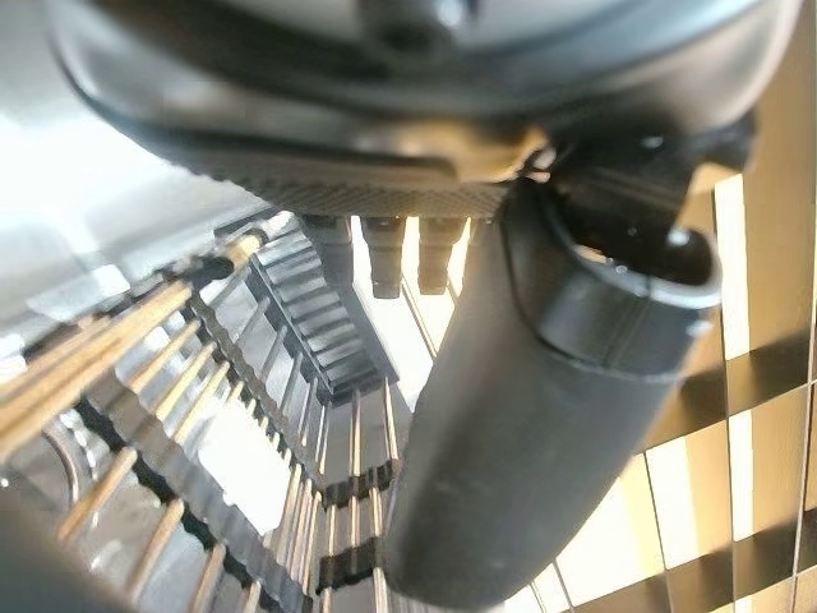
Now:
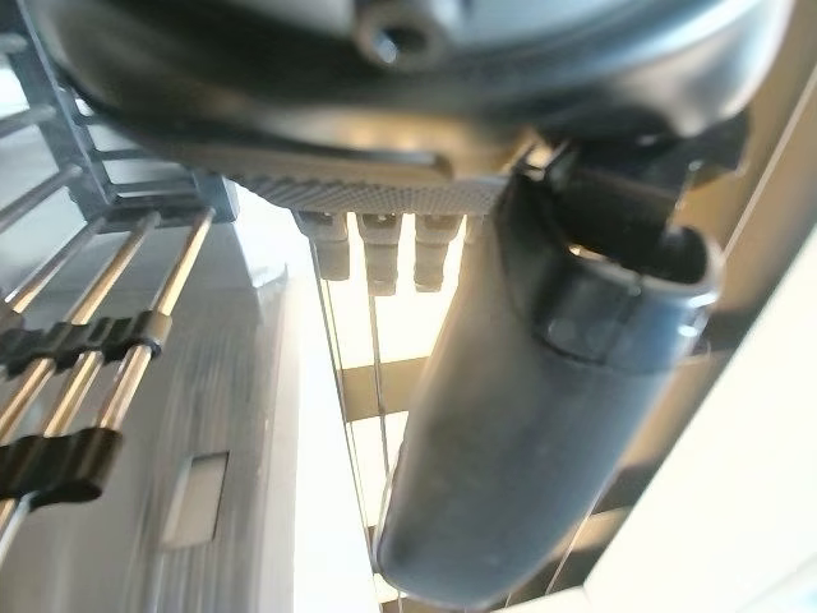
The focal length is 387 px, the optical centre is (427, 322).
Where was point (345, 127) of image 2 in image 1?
moved
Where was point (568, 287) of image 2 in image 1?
on the gripper
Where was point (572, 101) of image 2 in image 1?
on the gripper
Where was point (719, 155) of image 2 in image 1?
on the gripper
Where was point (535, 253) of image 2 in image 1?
on the gripper
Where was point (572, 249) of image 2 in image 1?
on the gripper
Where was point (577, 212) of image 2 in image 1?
on the gripper
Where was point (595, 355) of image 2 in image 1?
on the gripper
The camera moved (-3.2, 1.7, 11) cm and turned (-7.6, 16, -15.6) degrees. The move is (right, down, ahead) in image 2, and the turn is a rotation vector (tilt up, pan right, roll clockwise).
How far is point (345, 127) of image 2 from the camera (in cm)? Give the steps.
Match in image 1: it moved, so can't triangulate
Depth ≈ 5.2 cm
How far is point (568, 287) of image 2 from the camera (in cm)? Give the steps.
Match in image 1: it moves with the camera, so can't triangulate
Depth ≈ 4.7 cm
